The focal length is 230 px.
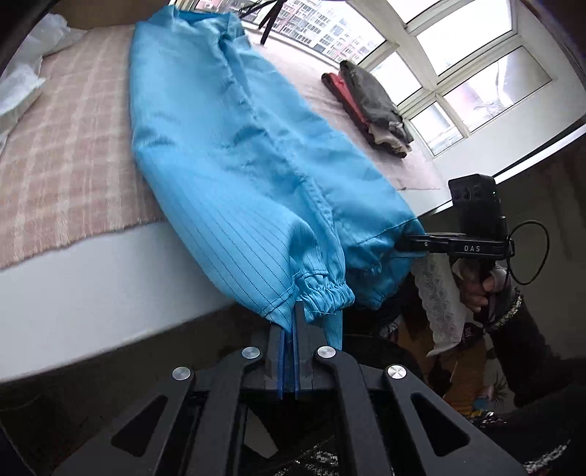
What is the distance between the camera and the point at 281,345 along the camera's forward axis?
3.31 inches

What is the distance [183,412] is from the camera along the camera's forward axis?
50 mm

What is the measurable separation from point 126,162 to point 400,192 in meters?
0.539

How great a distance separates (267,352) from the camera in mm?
80

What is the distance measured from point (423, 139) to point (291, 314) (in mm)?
2003

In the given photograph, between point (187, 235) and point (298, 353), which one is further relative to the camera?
point (187, 235)

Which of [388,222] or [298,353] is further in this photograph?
[388,222]

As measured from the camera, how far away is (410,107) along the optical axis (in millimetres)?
1368

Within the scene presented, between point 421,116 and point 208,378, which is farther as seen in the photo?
point 421,116

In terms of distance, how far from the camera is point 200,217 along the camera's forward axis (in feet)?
0.404

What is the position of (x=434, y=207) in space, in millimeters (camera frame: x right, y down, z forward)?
(520, -146, 683)

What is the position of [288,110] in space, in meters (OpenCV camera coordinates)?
(-0.002, -0.214, 0.305)

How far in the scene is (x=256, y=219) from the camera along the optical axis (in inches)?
5.06

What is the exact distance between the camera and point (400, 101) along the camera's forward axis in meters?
1.368

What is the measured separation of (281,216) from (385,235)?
141 millimetres

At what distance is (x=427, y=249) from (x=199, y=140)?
28.5cm

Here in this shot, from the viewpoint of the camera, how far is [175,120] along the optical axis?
0.588ft
